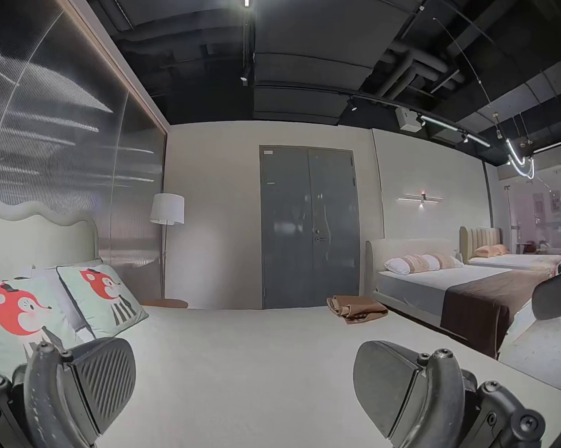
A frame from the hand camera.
- Tell me which of the floor lamp located at x=166, y=209 and the brown folded garment located at x=355, y=309 is more distant from the lens.
= floor lamp
- Distance from the brown folded garment located at x=355, y=309 to the floor lamp located at x=166, y=209 (centimeters)? No need to be exact. Digits only.
= 192
- Work out how far the point at x=178, y=156 is from the camera's viewpoint. (in centimeters) No need to be exact. Digits only.
= 287
- How much distance separates the camera from the point at x=320, y=89 (centimeters)? No need to be exact. Digits only.
= 241
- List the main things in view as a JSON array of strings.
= ["two grippers", "white bed", "pillows with red cartoon animals", "folded brown cloth", "floor lamp", "grey double door", "other beds", "brown bed runner", "wall light", "ceiling track lights"]
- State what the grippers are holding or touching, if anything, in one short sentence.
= The grippers are open and aren't holding anything.
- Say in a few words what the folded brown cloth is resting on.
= On the white bed in front
